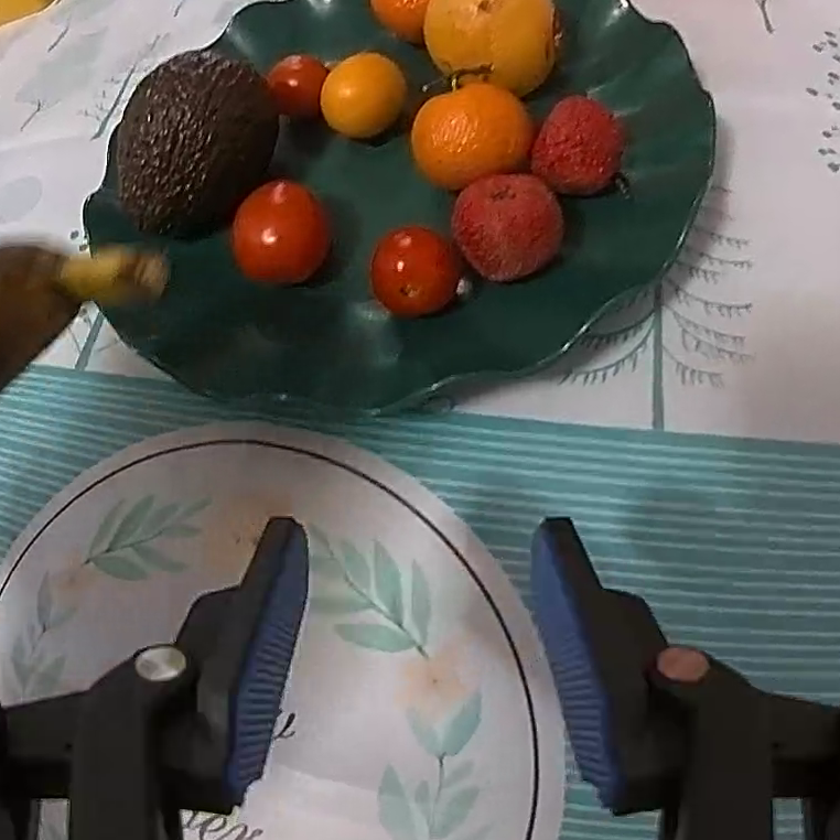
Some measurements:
Pushing the lychee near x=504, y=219 away from the avocado: right or left, camera view?
[a] left
[b] right
Answer: b
A point further along the ray from the avocado past the lychee lies on which side of the lychee, right or left?
[a] right
[b] left
Answer: a
